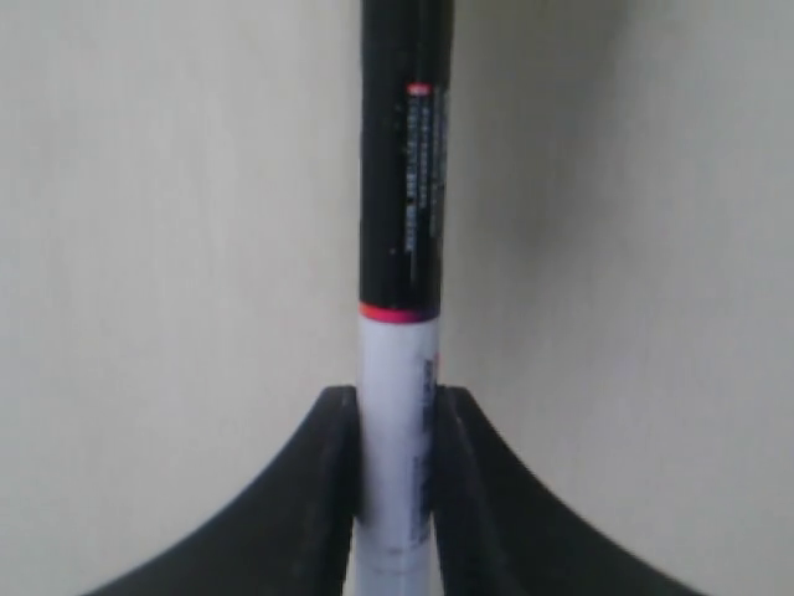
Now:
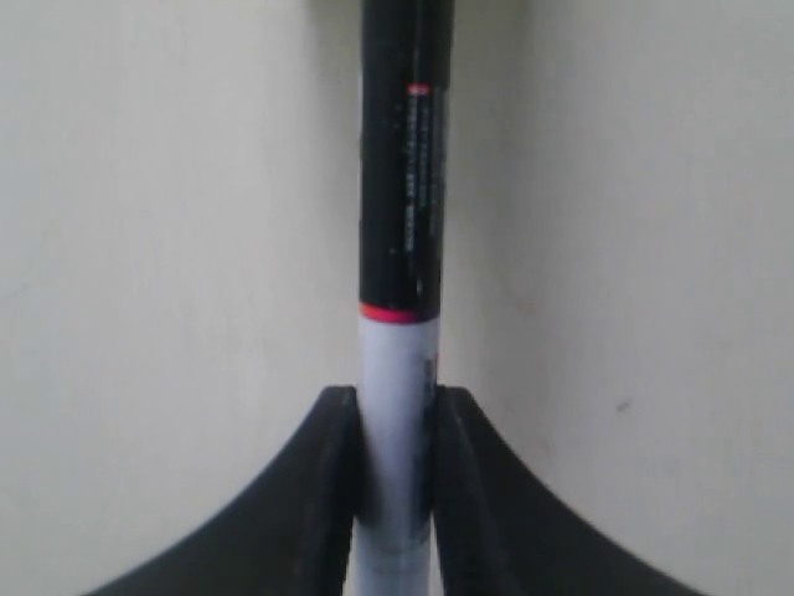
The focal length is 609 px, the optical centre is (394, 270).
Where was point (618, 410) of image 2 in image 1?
out of view
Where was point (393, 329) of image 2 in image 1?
moved
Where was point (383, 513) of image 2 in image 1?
moved
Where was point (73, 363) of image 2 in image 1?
out of view
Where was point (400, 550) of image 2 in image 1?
moved
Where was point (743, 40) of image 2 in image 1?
out of view
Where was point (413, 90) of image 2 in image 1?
moved
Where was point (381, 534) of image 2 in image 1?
moved
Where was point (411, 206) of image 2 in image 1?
moved
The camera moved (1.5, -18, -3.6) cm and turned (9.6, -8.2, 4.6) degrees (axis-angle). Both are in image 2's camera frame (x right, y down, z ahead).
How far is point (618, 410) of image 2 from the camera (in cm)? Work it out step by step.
Match in image 1: out of view, so can't triangulate
Depth ≈ 13.1 cm
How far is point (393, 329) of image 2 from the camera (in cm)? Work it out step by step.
Match in image 1: it moved, so can't triangulate
Depth ≈ 9.9 cm
